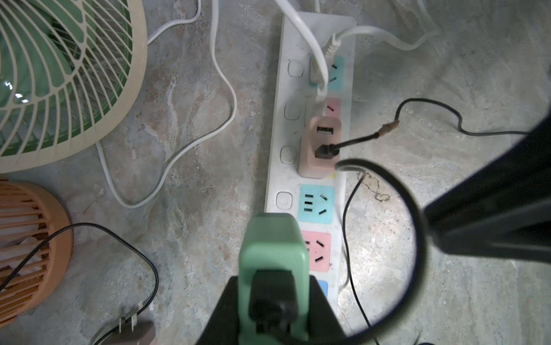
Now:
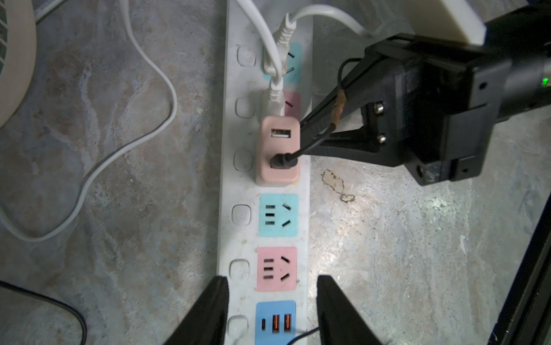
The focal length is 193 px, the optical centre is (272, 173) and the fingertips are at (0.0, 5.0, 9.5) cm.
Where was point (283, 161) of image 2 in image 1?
[327, 151]
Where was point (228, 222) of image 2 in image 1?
[273, 206]
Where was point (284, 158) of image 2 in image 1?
[328, 148]
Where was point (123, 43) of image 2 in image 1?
[199, 61]
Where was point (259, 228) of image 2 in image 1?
[298, 214]
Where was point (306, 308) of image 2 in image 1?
[337, 291]
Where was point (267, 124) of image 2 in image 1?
[314, 122]
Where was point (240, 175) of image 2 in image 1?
[285, 167]
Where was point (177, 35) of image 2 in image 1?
[239, 53]
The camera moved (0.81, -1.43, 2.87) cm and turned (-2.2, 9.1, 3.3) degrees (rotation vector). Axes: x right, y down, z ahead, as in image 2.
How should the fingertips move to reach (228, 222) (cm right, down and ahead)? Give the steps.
In image 1: (273, 206)
Lens distortion: small
Without the rotation = (273, 206) rotated by (2.2, -9.1, -3.3) degrees = (244, 200)
Parallax in y = 200 - 222 = -22 px
Pixels from centre = 200 - 173 = 27 px
Depth = (focal length * move down - pixels from centre * move ahead) / parallax = (193 * (-1.43) - 27 * 2.87) / (-22) = (-275.99 - 77.49) / (-22) = -353.48 / (-22) = 16.1 cm
Right of the camera ≈ -3.7 cm
Down from the camera ≈ 3.8 cm
Offset = (right, down, depth) - fingertips = (-3.7, 3.8, 16.1) - (0.0, 5.0, 9.5) = (-3.7, -1.2, 6.6) cm
Between the fingers? no
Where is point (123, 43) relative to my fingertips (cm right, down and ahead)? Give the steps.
In image 1: (199, 61)
Lens distortion: small
Without the rotation = (199, 61) rotated by (2.2, -9.1, -3.3) degrees = (152, 47)
Parallax in x = 152 - 123 = 29 px
Pixels from centre = 152 - 272 = -120 px
Depth = (focal length * move right - pixels from centre * move ahead) / parallax = (193 * 0.81 - (-120) * 2.87) / 29 = (156.33 - (-344.4)) / 29 = 500.73 / 29 = 17.3 cm
Right of the camera ≈ -13.4 cm
Down from the camera ≈ -11.0 cm
Offset = (right, down, depth) - fingertips = (-13.4, -11.0, 17.3) - (0.0, 5.0, 9.5) = (-13.4, -16.0, 7.8) cm
Between the fingers? no
